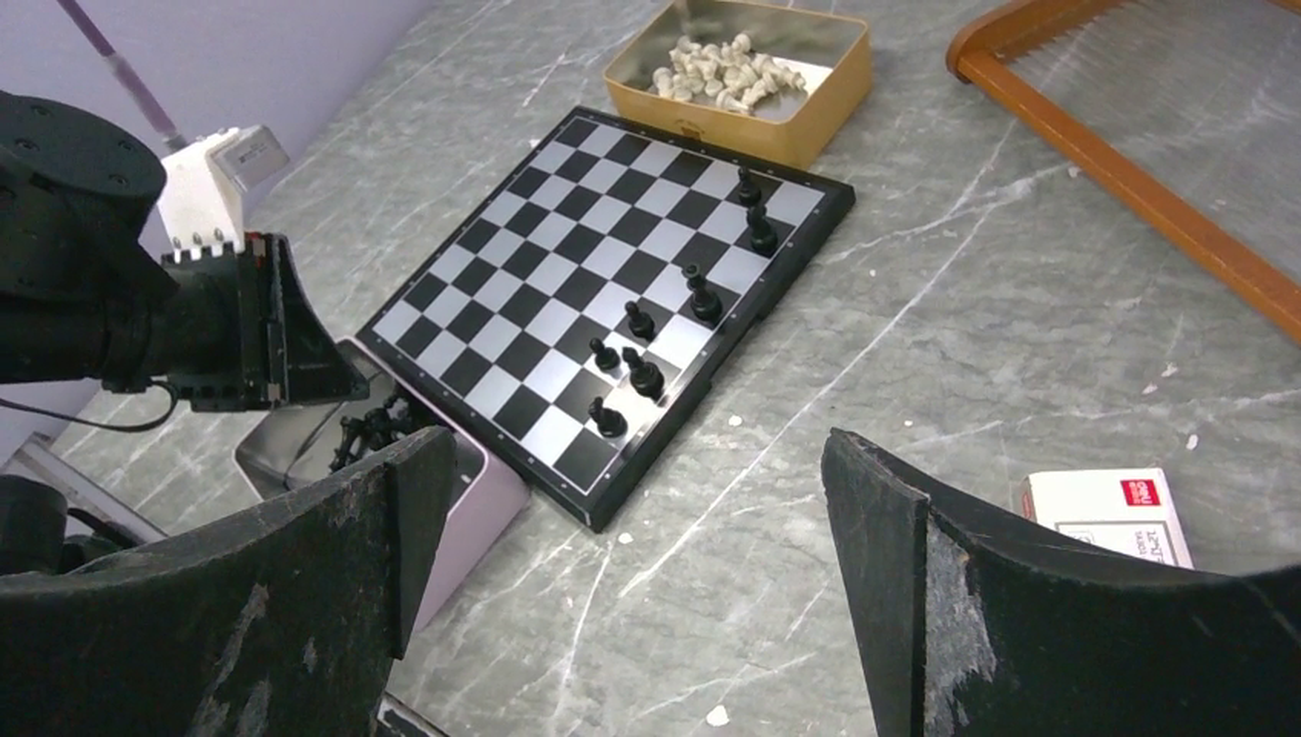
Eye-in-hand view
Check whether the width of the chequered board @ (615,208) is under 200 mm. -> No.
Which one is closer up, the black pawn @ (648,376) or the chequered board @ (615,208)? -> The black pawn.
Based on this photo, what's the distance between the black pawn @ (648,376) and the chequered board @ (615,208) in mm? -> 164 mm.
